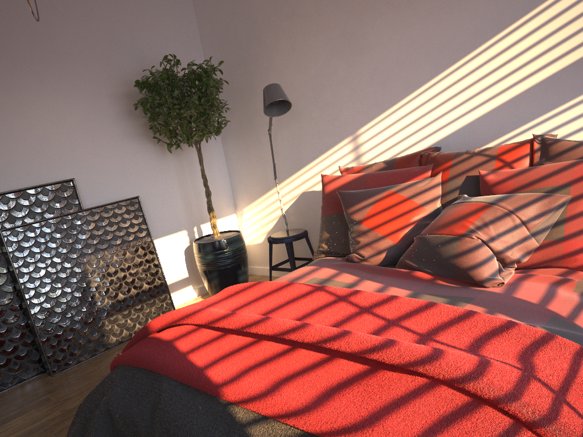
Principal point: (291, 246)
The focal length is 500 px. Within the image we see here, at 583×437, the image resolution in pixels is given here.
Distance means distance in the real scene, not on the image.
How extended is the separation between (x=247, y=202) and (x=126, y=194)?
1.14 metres

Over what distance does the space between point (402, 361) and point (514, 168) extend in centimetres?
172

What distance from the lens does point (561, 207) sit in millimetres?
2207

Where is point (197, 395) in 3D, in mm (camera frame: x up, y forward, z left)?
(-539, 1818, 338)

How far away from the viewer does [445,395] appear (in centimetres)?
136

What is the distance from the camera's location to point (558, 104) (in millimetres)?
2772

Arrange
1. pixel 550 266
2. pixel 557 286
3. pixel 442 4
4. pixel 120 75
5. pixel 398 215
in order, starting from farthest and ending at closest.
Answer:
pixel 120 75, pixel 442 4, pixel 398 215, pixel 550 266, pixel 557 286

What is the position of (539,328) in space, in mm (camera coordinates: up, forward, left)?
(-276, 1698, -835)

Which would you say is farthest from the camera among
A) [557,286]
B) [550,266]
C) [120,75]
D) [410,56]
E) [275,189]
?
[275,189]

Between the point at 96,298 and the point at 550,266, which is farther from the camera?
the point at 96,298

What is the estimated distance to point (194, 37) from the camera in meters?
4.48

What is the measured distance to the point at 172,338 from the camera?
7.05 feet

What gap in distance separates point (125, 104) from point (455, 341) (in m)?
3.35

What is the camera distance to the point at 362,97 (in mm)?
3577

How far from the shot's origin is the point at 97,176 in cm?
385

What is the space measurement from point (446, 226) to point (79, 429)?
1875mm

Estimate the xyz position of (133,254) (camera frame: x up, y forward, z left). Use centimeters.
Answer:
(-6, 386, 121)

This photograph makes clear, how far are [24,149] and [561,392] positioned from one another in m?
3.50

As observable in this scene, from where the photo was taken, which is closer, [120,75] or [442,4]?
[442,4]

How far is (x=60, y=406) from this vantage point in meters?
2.91

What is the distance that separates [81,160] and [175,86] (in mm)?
892

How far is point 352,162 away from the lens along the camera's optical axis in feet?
12.5

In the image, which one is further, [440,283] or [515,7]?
[515,7]
